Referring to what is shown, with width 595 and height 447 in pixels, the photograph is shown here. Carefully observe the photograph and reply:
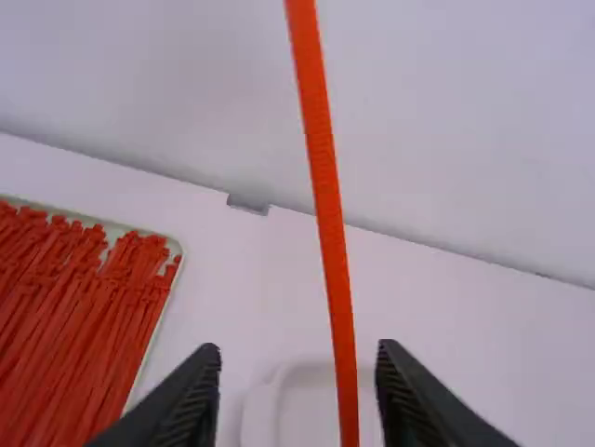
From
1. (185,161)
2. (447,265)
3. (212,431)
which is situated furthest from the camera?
(447,265)

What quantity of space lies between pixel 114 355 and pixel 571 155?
0.640 m

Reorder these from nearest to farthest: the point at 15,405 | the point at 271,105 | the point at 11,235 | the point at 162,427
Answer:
1. the point at 162,427
2. the point at 15,405
3. the point at 11,235
4. the point at 271,105

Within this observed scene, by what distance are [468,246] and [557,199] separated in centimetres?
15.3

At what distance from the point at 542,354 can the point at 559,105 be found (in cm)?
34.8

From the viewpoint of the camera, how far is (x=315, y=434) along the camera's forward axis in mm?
354

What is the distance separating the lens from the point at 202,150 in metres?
0.552

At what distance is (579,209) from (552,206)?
0.046 m

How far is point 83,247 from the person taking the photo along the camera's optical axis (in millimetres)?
416

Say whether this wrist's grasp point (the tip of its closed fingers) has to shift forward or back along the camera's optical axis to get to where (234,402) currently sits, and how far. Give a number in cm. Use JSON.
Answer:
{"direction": "forward", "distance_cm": 26.1}

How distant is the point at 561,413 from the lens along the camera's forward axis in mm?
459

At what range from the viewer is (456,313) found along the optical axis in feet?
1.747

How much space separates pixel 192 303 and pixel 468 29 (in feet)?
1.497

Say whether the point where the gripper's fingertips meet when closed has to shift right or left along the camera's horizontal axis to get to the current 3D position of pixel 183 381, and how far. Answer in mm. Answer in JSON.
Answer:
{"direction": "left", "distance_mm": 23}

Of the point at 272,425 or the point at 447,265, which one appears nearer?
the point at 272,425

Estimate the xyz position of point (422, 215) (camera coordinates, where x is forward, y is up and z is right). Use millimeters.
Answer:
(609, 20, 207)

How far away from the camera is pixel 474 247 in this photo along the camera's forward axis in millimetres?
650

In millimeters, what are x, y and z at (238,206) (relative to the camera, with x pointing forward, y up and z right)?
(562, 33, -93)

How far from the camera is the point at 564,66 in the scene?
0.449 m

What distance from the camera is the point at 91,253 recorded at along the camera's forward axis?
41.6cm

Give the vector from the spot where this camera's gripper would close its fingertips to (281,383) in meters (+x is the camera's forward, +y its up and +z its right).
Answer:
(0.248, -0.112, -0.017)

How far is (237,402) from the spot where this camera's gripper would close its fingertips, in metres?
0.301

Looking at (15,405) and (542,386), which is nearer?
(15,405)

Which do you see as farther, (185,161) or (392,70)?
(185,161)

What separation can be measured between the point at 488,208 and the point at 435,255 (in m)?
0.114

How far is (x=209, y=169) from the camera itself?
0.573m

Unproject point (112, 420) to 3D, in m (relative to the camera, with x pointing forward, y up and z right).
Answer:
(0.306, -0.163, -0.159)
